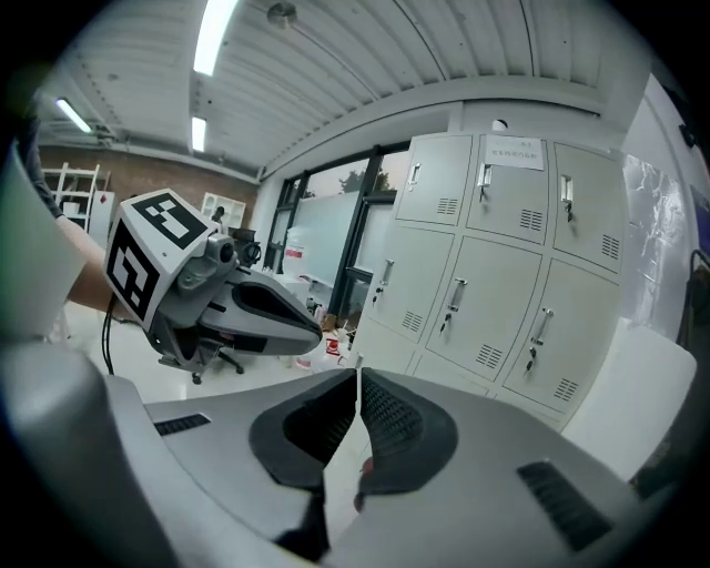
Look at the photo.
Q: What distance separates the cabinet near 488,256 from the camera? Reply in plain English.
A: The estimated depth of the cabinet near 488,256 from the camera is 0.47 m.
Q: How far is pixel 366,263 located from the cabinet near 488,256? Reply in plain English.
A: The actual distance between pixel 366,263 and the cabinet near 488,256 is close to 1.47 m.
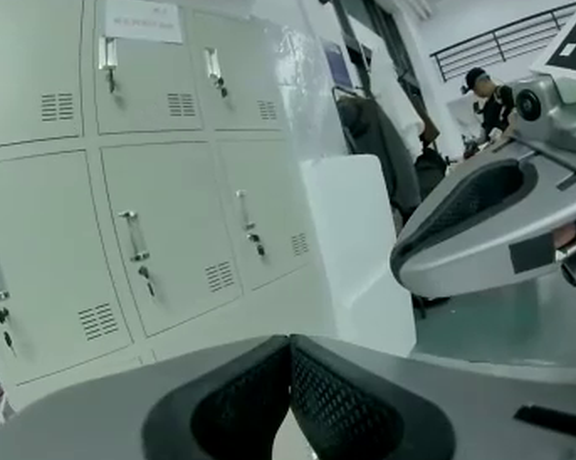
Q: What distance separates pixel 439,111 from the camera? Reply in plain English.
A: The estimated depth of pixel 439,111 from the camera is 4.61 m.
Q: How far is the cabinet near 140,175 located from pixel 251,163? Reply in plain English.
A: The actual distance between the cabinet near 140,175 and pixel 251,163 is close to 0.32 m.
